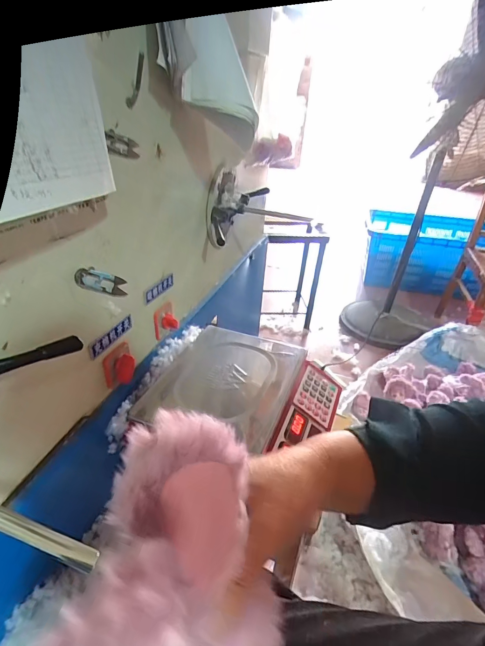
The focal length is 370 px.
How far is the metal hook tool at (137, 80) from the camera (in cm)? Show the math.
Opposite edges: (144, 54), (128, 109)
Physical span parallel to the image plane ≈ 7.5 cm
Span in the image = √((144 − 128)² + (109 − 54)²) = 57 px
Depth = focal length × physical span / span in the image = 370 × 7.5 / 57 = 48.7 cm
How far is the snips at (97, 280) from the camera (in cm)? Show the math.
Opposite edges: (74, 279), (127, 293)
Physical span parallel to the image plane ≈ 7.9 cm
Span in the image = √((127 − 74)² + (293 − 279)²) = 55 px
Depth = focal length × physical span / span in the image = 370 × 7.9 / 55 = 53.1 cm
